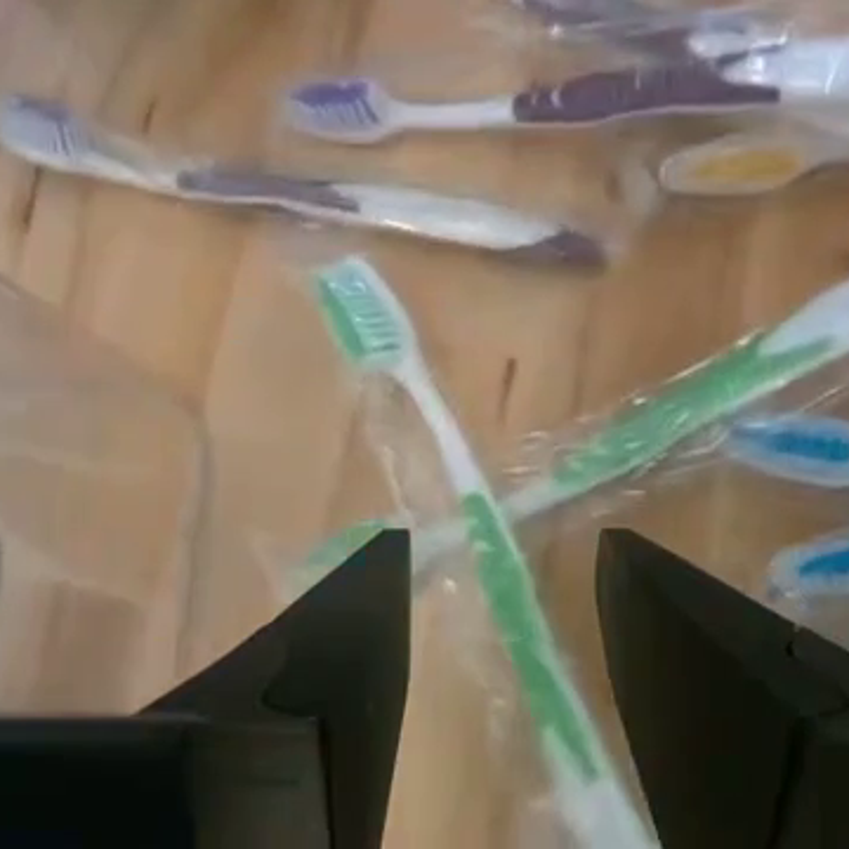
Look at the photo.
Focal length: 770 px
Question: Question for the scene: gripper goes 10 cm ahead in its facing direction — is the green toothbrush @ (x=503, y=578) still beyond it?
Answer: nope

